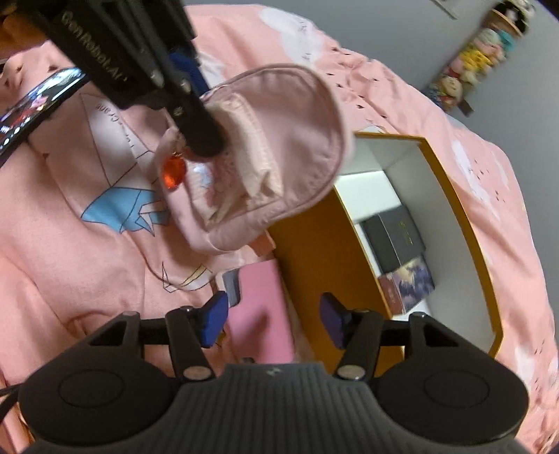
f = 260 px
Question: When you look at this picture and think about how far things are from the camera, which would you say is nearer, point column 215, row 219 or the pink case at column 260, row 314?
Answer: point column 215, row 219

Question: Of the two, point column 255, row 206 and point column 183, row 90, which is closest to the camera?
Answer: point column 183, row 90

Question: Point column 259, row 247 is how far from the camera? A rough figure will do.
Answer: 253 millimetres

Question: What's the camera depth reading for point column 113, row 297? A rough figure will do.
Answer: 147 millimetres

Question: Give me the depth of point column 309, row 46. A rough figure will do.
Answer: 393 millimetres

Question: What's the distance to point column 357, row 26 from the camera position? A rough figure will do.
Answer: 1040 millimetres

